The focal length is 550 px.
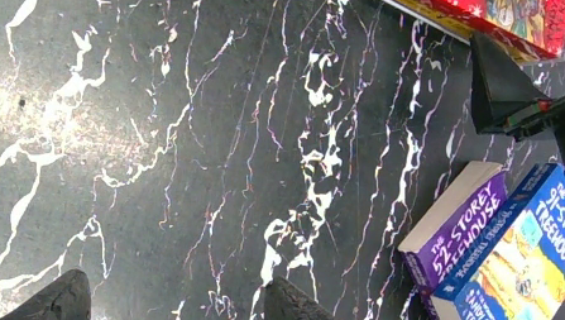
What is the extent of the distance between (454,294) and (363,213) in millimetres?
116

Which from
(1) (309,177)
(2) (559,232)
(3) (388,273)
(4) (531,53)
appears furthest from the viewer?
(2) (559,232)

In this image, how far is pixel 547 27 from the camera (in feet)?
1.799

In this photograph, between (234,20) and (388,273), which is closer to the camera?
(234,20)

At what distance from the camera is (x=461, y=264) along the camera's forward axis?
0.534m

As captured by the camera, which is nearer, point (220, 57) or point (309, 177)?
point (220, 57)

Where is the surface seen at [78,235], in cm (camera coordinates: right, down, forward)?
(-12.3, 4.5, 31.6)

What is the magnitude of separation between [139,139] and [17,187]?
8.3 cm

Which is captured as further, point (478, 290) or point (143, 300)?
point (478, 290)

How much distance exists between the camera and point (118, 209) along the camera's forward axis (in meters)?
0.333

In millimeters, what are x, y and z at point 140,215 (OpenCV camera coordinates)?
(-91, 36, 344)

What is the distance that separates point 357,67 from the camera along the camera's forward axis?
47.1cm

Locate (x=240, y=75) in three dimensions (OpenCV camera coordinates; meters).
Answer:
(-0.030, -0.059, 0.392)

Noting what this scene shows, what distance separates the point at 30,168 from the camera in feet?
0.968

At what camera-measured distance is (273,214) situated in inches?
16.49

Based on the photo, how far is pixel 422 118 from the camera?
531 millimetres

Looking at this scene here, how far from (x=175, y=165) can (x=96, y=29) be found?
0.322 ft

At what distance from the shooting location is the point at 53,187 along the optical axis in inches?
12.00

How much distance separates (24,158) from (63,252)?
2.40 inches

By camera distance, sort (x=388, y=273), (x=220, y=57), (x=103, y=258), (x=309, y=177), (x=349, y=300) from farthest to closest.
(x=388, y=273) > (x=349, y=300) > (x=309, y=177) > (x=220, y=57) > (x=103, y=258)

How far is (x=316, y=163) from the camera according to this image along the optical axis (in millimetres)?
446

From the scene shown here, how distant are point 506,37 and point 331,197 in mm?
209

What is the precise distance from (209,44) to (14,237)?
17.8cm
